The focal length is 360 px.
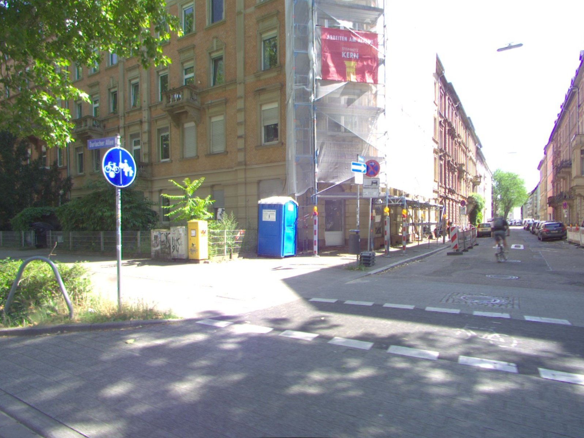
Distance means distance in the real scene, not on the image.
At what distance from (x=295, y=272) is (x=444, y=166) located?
32.0 meters

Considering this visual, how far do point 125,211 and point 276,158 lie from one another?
7252 mm

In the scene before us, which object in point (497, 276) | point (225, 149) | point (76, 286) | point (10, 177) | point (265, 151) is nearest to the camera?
point (76, 286)

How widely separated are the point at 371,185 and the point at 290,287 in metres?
5.56

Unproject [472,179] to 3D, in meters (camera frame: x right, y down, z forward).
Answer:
(29.88, -6.20, 59.15)

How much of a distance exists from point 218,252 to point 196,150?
10138 millimetres

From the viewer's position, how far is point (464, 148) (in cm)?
5224

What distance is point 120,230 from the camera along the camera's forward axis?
55.9 ft

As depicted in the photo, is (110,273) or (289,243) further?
(289,243)

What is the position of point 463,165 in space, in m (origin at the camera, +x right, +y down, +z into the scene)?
(22.34, -6.64, 46.62)

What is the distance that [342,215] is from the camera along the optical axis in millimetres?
17736

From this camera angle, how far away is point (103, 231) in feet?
50.0

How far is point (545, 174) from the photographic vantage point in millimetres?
78096

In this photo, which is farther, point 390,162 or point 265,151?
point 265,151

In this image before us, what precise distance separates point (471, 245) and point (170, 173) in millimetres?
18295

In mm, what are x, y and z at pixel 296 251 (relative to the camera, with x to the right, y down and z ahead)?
(211, 1257, 14388)

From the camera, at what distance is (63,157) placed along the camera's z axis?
30.1 m

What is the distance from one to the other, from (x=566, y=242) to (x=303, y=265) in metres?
23.3

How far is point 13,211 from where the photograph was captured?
75.4ft

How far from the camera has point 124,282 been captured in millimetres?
8875

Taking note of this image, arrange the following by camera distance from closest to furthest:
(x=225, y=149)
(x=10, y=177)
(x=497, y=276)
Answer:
(x=497, y=276), (x=225, y=149), (x=10, y=177)

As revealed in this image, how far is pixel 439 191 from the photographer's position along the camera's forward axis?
33766 millimetres

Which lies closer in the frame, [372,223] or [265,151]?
[372,223]
